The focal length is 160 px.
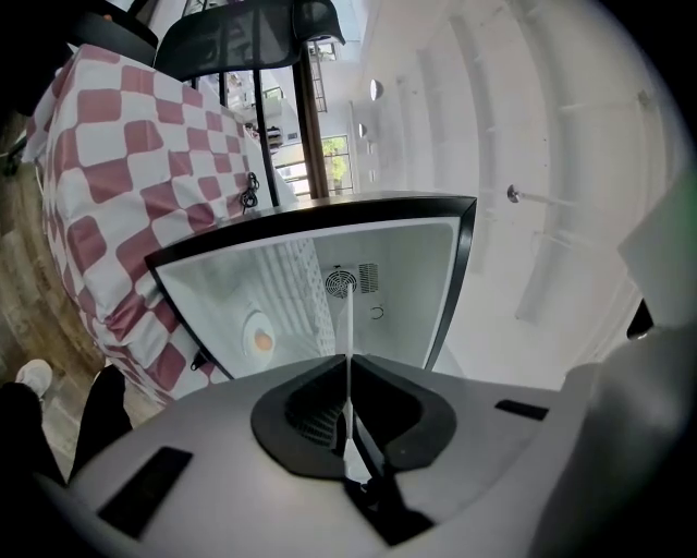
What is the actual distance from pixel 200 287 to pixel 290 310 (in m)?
0.256

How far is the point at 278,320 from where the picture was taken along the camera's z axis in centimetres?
48.4

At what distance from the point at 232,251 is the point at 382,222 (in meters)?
0.164

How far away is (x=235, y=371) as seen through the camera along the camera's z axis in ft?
0.986

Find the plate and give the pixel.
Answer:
[349, 350]

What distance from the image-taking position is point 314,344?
46.8 centimetres

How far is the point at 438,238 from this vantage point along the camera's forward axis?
0.191m

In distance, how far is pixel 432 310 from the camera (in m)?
0.231

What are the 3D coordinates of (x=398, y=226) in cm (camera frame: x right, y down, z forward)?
(5.0, -5.1, 15.7)

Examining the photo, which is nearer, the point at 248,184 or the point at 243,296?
the point at 243,296

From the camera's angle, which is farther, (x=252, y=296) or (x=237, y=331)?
(x=252, y=296)

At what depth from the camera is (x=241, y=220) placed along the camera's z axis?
0.512ft

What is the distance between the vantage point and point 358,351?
43.0cm

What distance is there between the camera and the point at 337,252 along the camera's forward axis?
384 mm

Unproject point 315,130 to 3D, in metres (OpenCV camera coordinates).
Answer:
(-0.130, -0.586, 0.519)

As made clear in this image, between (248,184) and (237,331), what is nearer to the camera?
(237,331)

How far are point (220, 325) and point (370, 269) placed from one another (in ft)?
1.199

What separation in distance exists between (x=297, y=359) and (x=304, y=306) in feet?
0.500
